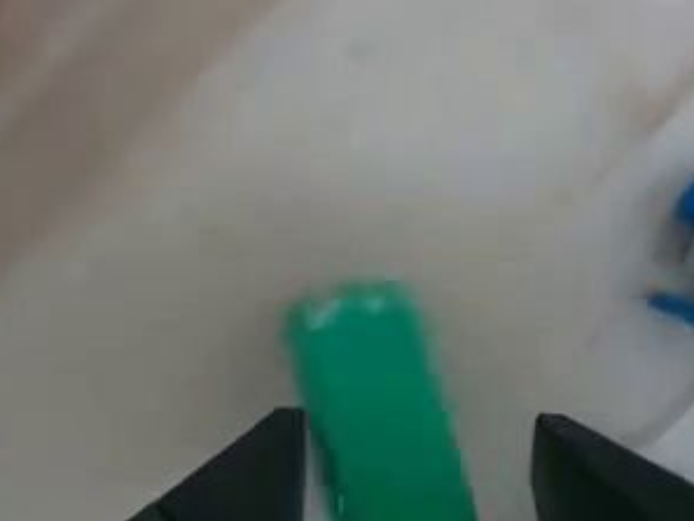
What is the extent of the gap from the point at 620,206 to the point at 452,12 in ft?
0.138

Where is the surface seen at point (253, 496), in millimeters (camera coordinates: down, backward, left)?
(24, -76, 9)

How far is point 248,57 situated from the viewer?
110 mm

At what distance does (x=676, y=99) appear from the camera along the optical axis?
12.6 centimetres

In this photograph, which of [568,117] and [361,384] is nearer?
[361,384]

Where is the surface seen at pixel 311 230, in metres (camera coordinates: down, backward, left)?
(-0.004, -0.116, 0.005)

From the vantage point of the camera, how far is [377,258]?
0.390ft

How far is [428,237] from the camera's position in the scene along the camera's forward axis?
0.120 meters

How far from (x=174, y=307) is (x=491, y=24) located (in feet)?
0.209

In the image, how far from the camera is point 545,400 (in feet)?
0.424

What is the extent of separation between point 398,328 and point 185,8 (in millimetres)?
53

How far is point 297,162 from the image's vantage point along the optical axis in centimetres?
11.4

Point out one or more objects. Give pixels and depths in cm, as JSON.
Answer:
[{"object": "small green plastic stapler block", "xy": [384, 456], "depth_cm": 9.9}]

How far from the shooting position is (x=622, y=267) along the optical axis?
0.129 meters

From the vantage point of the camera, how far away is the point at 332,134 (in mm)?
115

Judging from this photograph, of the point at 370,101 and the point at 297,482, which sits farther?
the point at 370,101

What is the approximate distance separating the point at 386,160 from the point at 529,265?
1.17 inches
